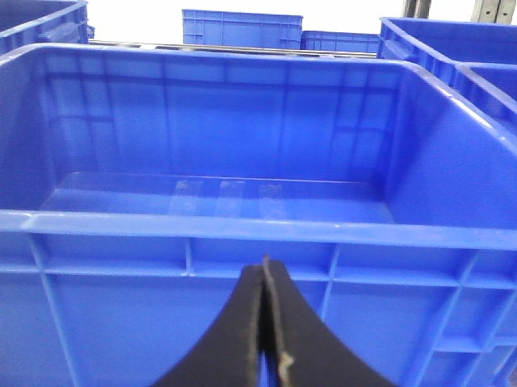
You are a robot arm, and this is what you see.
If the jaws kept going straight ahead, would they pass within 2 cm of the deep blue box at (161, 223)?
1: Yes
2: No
2: No
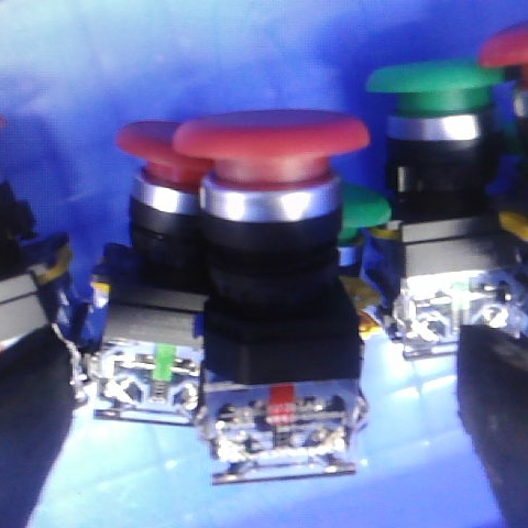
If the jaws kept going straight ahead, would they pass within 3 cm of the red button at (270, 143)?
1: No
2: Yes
1: No
